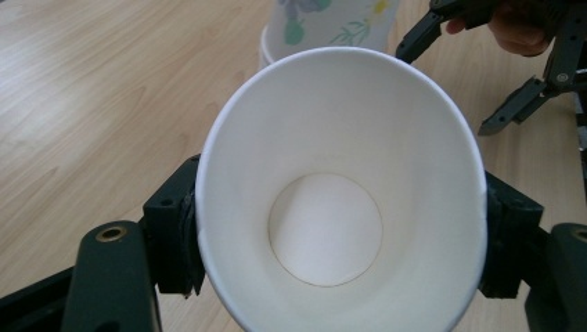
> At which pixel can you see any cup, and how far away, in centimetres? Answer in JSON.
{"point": [339, 187], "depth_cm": 12.6}
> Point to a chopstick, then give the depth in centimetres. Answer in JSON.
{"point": null, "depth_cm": null}
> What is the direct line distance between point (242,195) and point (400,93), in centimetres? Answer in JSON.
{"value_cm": 5.5}
